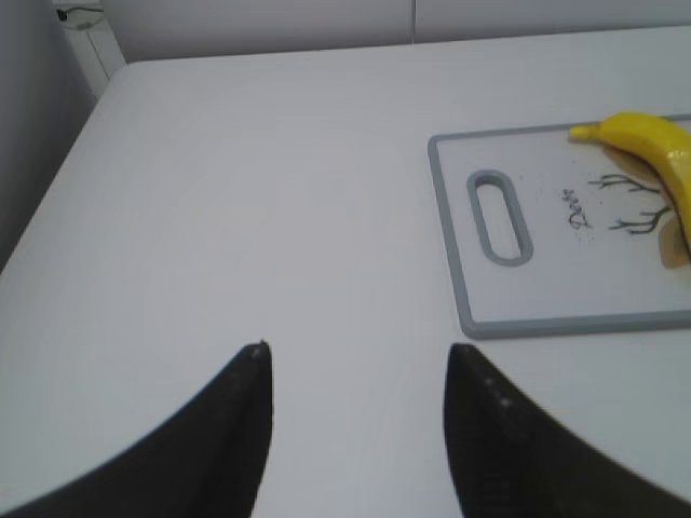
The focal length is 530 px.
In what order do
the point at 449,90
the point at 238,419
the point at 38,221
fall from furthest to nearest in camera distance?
the point at 449,90 → the point at 38,221 → the point at 238,419

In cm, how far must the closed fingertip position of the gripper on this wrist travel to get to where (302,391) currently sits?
26.2

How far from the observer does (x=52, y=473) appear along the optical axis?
1.143 ft

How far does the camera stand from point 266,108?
1.979ft

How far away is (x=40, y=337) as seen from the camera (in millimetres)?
421

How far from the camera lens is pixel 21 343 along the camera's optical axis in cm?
41.9

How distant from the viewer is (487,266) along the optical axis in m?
0.421

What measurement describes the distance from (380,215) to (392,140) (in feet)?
0.347

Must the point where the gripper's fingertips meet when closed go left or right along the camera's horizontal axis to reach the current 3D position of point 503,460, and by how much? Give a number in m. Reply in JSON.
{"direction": "right", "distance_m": 0.021}

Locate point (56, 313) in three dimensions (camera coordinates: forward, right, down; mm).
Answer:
(436, -237, 57)

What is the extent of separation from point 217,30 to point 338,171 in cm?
31.1

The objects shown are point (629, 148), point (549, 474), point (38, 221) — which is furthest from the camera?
point (38, 221)

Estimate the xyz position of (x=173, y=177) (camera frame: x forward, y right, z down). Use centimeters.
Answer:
(53.7, -17.6, -6.7)

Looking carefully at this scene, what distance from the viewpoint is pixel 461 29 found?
26.30 inches

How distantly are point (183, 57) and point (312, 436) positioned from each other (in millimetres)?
566

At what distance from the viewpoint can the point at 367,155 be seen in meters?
0.532

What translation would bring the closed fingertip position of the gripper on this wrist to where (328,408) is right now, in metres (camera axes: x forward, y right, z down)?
(0.241, -0.015, 0.080)

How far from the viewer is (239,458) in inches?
3.64

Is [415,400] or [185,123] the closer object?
[415,400]

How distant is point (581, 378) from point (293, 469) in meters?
0.200

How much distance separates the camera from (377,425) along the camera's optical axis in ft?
1.148

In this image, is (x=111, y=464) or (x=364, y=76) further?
(x=364, y=76)

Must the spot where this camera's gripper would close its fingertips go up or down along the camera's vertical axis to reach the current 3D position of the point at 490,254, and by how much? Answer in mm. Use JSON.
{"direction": "up", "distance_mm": 24}

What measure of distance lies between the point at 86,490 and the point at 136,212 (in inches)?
18.80

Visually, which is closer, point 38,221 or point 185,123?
point 38,221

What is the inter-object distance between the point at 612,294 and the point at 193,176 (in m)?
0.392

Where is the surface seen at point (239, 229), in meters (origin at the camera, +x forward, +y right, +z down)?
(0.480, -0.099, -0.013)
